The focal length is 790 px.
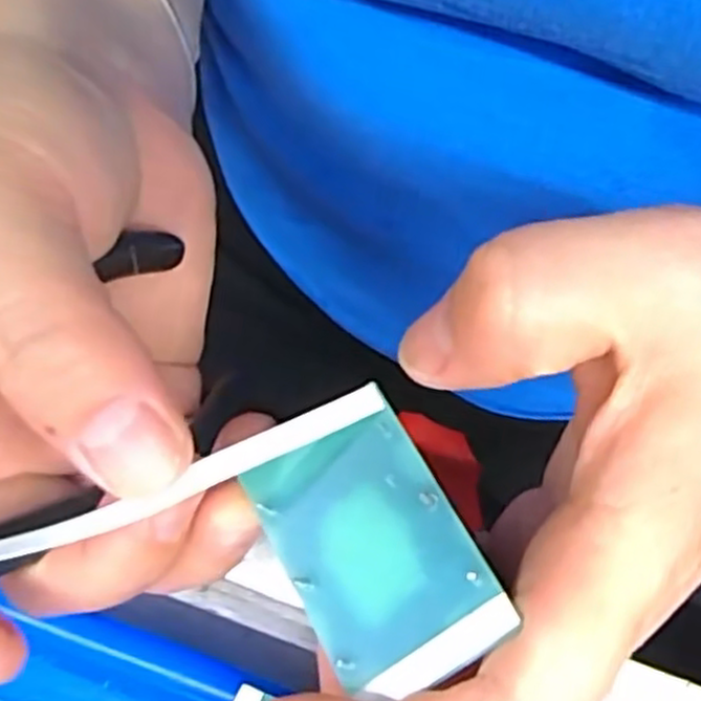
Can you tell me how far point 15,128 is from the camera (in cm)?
13.5

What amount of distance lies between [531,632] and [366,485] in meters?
0.038

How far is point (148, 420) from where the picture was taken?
0.128 m

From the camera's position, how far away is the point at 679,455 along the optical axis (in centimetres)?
12.0

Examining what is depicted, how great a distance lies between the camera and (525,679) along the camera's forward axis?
108 millimetres

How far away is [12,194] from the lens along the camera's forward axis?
128 millimetres

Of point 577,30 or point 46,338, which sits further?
point 577,30

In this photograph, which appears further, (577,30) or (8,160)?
(577,30)

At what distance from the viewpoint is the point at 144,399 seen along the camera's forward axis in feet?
0.420

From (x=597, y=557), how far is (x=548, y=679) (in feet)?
0.064

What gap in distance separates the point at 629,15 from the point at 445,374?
102 millimetres

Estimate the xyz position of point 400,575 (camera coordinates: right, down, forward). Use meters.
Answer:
(0.008, 0.037, 0.127)

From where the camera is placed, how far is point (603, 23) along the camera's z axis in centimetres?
18.3

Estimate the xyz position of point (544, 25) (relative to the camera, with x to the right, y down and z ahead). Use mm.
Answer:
(47, -77, 195)

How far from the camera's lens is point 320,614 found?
0.427ft

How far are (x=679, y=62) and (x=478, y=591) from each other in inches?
5.24

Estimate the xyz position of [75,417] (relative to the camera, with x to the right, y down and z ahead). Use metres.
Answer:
(-0.041, 0.011, 0.125)

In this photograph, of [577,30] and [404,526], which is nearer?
[404,526]

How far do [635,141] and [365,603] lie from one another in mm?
170

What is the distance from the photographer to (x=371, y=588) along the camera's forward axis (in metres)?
0.128

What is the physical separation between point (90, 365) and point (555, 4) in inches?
5.23
